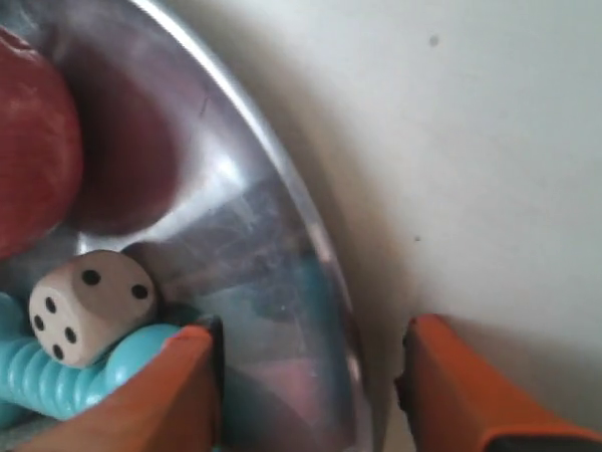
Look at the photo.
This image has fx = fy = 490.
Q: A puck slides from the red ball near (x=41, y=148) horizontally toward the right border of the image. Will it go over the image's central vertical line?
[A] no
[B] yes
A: [B] yes
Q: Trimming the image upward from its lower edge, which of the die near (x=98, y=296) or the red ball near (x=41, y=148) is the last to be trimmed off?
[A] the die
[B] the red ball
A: [B] the red ball
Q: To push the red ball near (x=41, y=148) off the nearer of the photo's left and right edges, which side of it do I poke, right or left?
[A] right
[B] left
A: [A] right
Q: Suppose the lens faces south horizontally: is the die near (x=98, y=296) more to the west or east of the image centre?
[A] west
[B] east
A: [B] east
